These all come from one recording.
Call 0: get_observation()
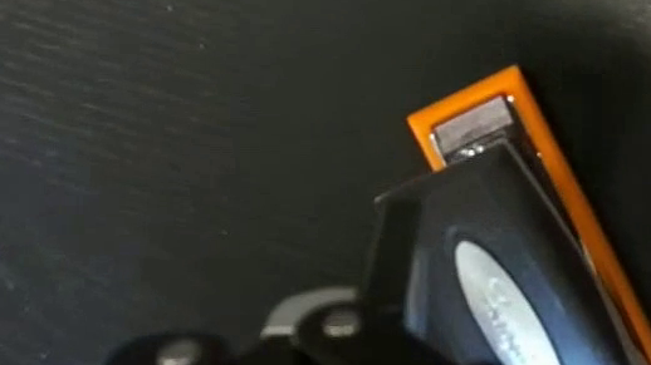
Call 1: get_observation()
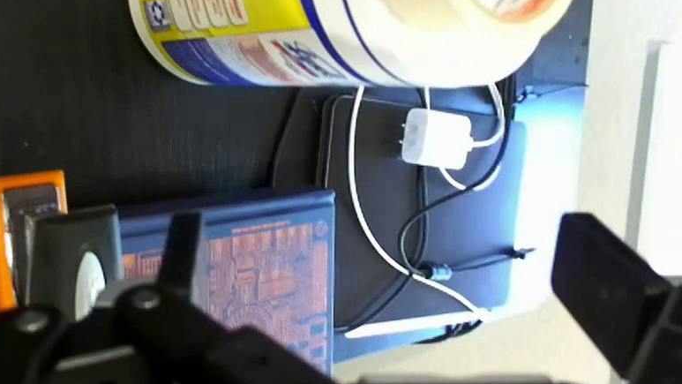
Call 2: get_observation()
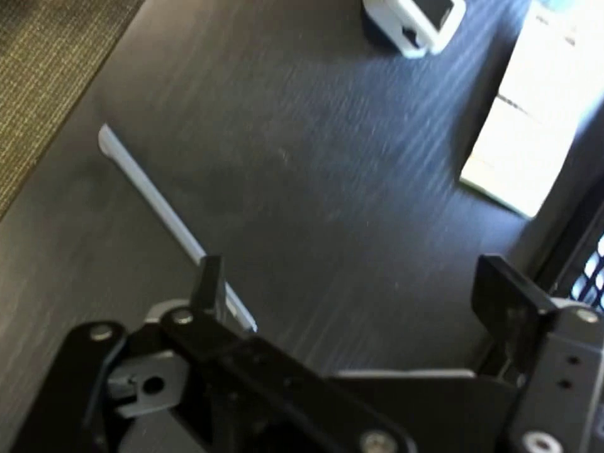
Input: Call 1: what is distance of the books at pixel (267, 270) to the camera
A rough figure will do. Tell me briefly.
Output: About 40 cm from the camera.
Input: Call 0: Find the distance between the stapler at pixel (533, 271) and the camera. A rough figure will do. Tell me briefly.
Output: Roughly 19 cm from the viewpoint.
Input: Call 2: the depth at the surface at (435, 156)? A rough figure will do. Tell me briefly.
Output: Approximately 37 cm.
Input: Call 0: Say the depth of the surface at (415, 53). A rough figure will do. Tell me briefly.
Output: Looks like 27 cm.
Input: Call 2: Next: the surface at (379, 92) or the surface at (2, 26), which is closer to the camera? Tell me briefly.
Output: The surface at (379, 92), I think.
